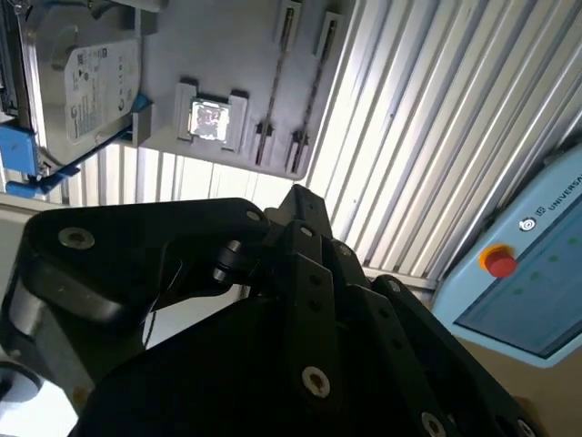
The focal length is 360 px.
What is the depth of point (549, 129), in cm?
35.9
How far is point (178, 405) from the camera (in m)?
0.056
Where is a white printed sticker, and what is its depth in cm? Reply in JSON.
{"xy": [102, 73], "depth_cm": 25.3}
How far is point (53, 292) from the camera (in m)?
0.066
